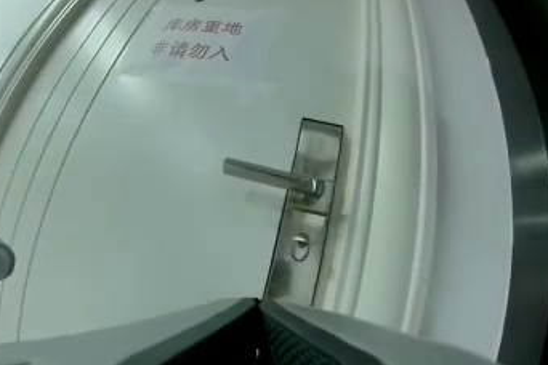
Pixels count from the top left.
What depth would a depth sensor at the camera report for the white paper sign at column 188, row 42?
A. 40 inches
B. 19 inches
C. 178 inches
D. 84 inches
B.
